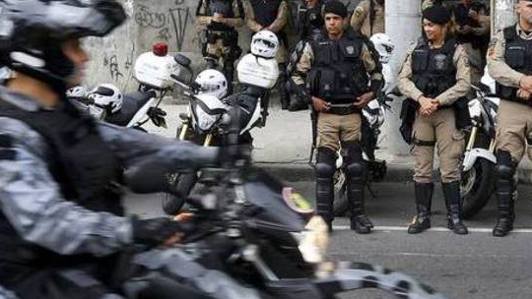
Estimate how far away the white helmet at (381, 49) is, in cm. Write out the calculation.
Opposite edges: (376, 33), (389, 62)
Real size ≈ 29.4 cm
Apparent size = √((389 − 376)² + (62 − 33)²) = 32 px
Focal length ≈ 1110 px
Distance = focal length × real size ÷ apparent size = 1110 × 29.4 ÷ 32 = 1019.8 cm
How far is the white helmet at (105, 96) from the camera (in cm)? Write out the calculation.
Opposite edges: (88, 97), (122, 97)
Real size ≈ 29.3 cm
Apparent size = 122 − 88 = 34 px
Distance = focal length × real size ÷ apparent size = 1110 × 29.3 ÷ 34 = 956.6 cm
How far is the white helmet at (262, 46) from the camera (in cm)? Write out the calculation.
Opposite edges: (250, 44), (279, 44)
Real size ≈ 25.1 cm
Apparent size = 279 − 250 = 29 px
Distance = focal length × real size ÷ apparent size = 1110 × 25.1 ÷ 29 = 960.7 cm
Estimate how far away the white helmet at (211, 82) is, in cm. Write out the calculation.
Opposite edges: (194, 82), (227, 82)
Real size ≈ 27.3 cm
Apparent size = 227 − 194 = 33 px
Distance = focal length × real size ÷ apparent size = 1110 × 27.3 ÷ 33 = 918.3 cm
